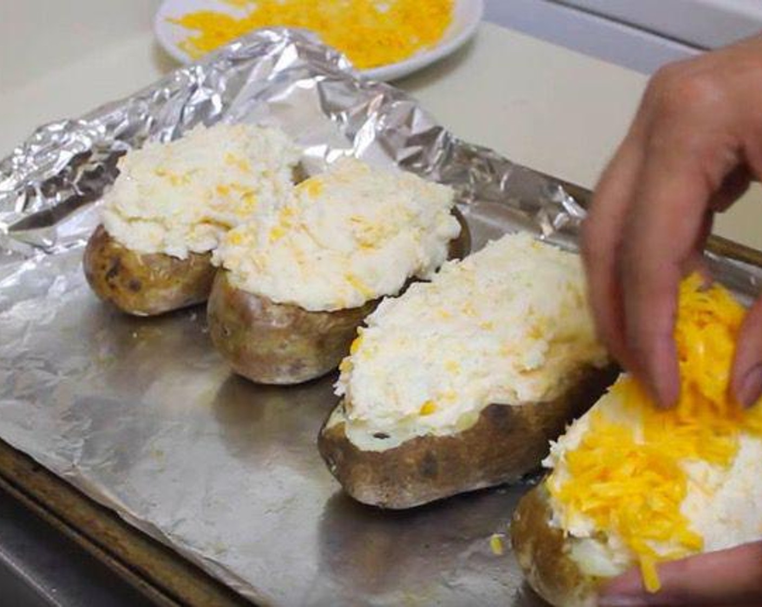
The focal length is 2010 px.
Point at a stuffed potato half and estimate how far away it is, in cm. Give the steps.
Location: (465, 377)
Opposite edges: (341, 483), (582, 278)
Size in the image = √((582 - 341)² + (483 - 278)²) = 316 px
Physical size ≈ 11.5 cm
Distance = focal length · physical size / size in the image = 2010 · 11.5 / 316 = 73.1 cm
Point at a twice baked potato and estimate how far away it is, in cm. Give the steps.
Location: (457, 452)
Opposite edges: (341, 482), (612, 379)
Size in the image = √((612 - 341)² + (482 - 379)²) = 290 px
Physical size ≈ 10.5 cm
Distance = focal length · physical size / size in the image = 2010 · 10.5 / 290 = 72.8 cm
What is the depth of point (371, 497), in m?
0.727
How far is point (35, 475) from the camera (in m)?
0.768
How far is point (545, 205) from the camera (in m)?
0.885
